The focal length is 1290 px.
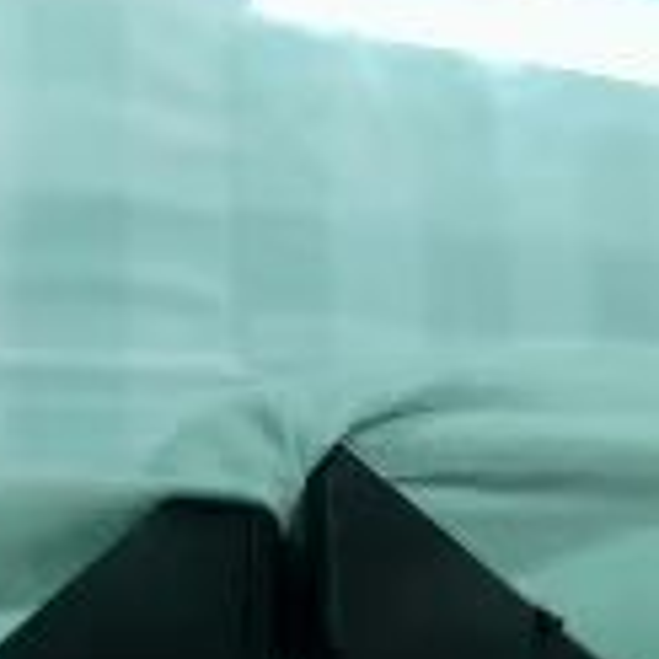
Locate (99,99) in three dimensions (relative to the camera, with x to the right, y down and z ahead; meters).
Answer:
(-0.084, -0.084, 0.464)

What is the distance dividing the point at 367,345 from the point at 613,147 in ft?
0.521

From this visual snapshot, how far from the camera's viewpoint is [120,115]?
18.33 inches

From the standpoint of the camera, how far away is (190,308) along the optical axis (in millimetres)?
458

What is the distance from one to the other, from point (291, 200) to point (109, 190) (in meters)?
0.070

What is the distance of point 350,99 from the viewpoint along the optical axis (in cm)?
50.9

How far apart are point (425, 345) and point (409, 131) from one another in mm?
90

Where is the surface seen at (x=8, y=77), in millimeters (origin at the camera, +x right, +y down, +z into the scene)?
(-114, -89, 452)

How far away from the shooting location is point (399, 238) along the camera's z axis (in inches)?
19.73

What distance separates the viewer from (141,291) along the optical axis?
452 mm

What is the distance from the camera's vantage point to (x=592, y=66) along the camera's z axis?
565mm

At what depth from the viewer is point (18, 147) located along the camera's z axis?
0.447 meters

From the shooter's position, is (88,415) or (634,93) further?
(634,93)

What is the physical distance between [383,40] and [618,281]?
0.140 meters

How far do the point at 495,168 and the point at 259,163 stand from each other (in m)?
0.104

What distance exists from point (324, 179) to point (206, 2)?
8.3cm

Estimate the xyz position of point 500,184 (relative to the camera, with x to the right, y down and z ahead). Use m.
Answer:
(0.070, -0.059, 0.528)

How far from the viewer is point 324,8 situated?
517mm

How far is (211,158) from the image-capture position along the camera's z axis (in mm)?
477

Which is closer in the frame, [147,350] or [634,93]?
[147,350]
